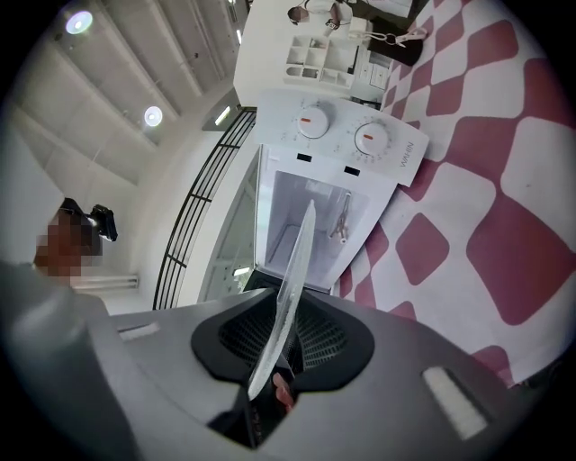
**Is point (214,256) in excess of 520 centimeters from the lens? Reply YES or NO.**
NO.

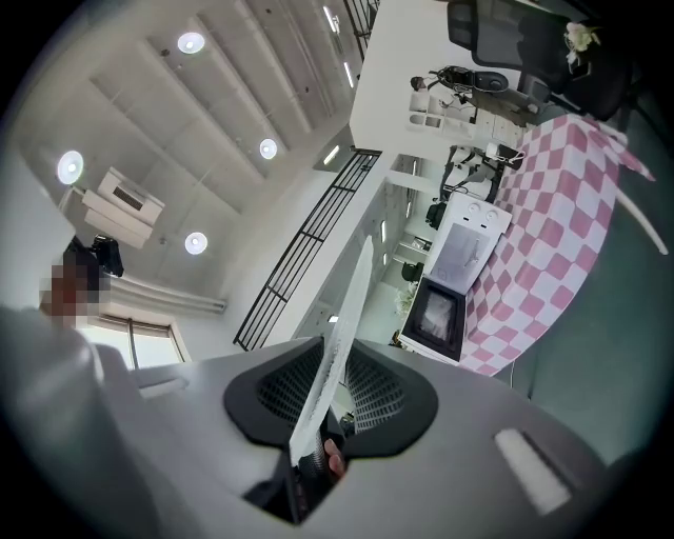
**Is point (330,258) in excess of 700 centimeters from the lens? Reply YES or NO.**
NO.

